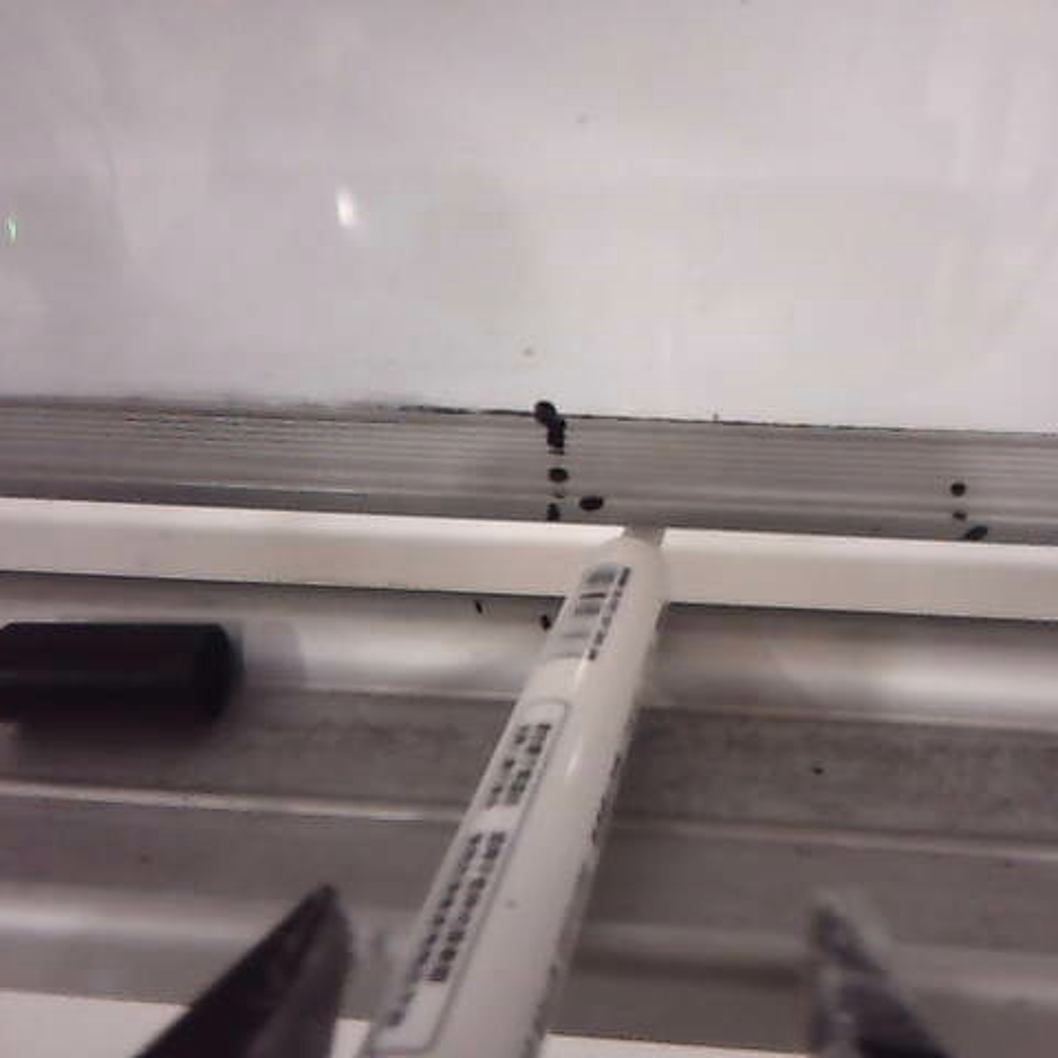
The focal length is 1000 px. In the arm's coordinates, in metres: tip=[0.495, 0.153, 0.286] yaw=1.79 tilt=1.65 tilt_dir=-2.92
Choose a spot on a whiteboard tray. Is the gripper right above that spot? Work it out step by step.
Whiteboard tray: pixel (1006, 750)
Where the gripper would land: (571, 915)
Gap right in the image ≈ 0.057 m
Gap up in the image ≈ 0.048 m
Image right, in the arm's axes = (cos(yaw), sin(yaw)) = (cos(1.79), sin(1.79)) = (-0.217, 0.976)
Image up, in the arm's axes = (-sin(yaw), cos(yaw)) = (-0.976, -0.217)
Move = gap right · image right + gap up · image up = 0.057 · (-0.217, 0.976) + 0.048 · (-0.976, -0.217) = (-0.059, 0.045) m
Goal = tip + move = (0.495, 0.153) + (-0.059, 0.045) = (0.436, 0.198) m
Distance to move = √((-0.059)² + 0.045²) = 0.074 m
Lined up (within 0.02 m)? 0.074 ≥ 0.02, so no
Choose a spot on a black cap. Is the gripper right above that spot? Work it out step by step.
Black cap: pixel (109, 671)
Where the gripper would land: (571, 915)
Gap right in the image ≈ -0.074 m
Gap up in the image ≈ 0.051 m
Image right, in the arm's axes = (cos(yaw), sin(yaw)) = (cos(1.79), sin(1.79)) = (-0.217, 0.976)
Image up, in the arm's axes = (-sin(yaw), cos(yaw)) = (-0.976, -0.217)
Move = gap right · image right + gap up · image up = -0.074 · (-0.217, 0.976) + 0.051 · (-0.976, -0.217) = (-0.034, -0.083) m
Goal = tip + move = (0.495, 0.153) + (-0.034, -0.083) = (0.461, 0.070) m
Distance to move = √((-0.034)² + (-0.083)²) = 0.090 m
Lined up (within 0.02 m)? 0.090 ≥ 0.02, so no
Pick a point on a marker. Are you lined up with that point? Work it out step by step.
Marker: pixel (536, 816)
Where the gripper would land: (571, 915)
Gap right in the image ≈ -0.004 m
Gap up in the image ≈ 0.009 m
Image right, in the arm's axes = (cos(yaw), sin(yaw)) = (cos(1.79), sin(1.79)) = (-0.217, 0.976)
Image up, in the arm's axes = (-sin(yaw), cos(yaw)) = (-0.976, -0.217)
Move = gap right · image right + gap up · image up = -0.004 · (-0.217, 0.976) + 0.009 · (-0.976, -0.217) = (-0.008, -0.006) m
Goal = tip + move = (0.495, 0.153) + (-0.008, -0.006) = (0.487, 0.147) m
Distance to move = √((-0.008)² + (-0.006)²) = 0.010 m
Lined up (within 0.02 m)? 0.010 < 0.02, so yes
